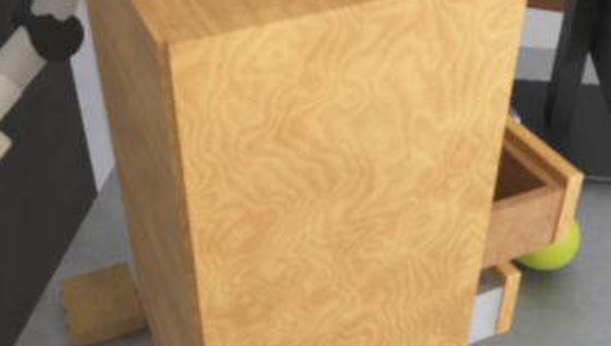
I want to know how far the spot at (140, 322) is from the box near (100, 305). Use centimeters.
4 cm
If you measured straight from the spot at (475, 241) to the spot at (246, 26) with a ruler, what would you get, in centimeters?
24 cm
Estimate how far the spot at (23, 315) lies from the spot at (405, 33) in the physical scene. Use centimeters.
106 cm
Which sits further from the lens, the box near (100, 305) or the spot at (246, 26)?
The box near (100, 305)
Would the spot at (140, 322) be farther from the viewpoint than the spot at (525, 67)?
No
